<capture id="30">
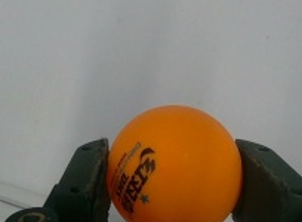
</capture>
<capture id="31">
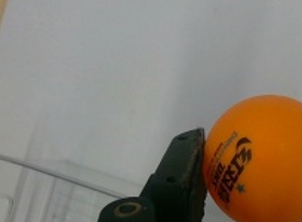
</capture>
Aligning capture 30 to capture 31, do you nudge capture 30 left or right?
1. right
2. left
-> 1
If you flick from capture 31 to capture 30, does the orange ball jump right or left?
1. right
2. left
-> 2
